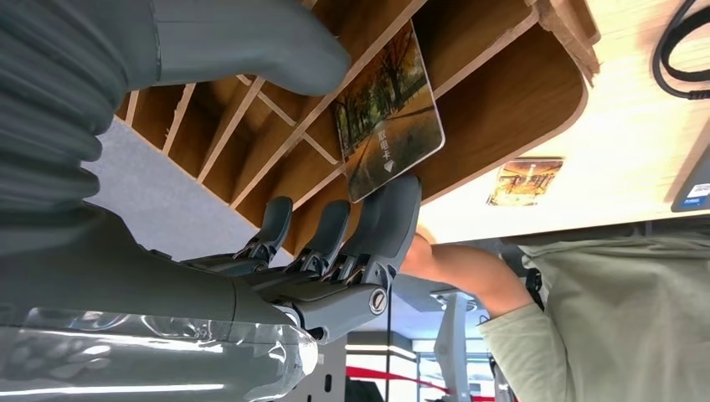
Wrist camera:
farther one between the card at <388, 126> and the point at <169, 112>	point at <169, 112>
